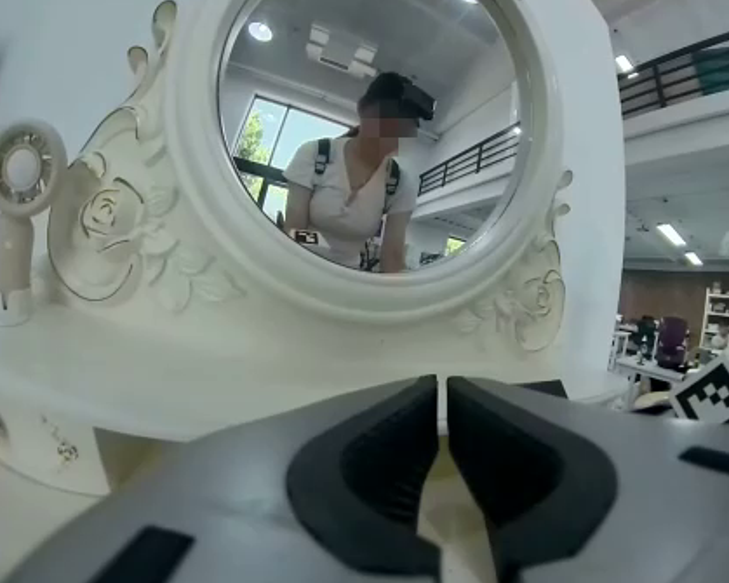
The picture puts the spot at x=294, y=105 at a depth of 26.7 centimeters.
The camera is separated from the spot at x=453, y=268 by 28.4 centimeters.
The spot at x=531, y=30 and the spot at x=670, y=300 differ in depth, and the closer of them is the spot at x=531, y=30.
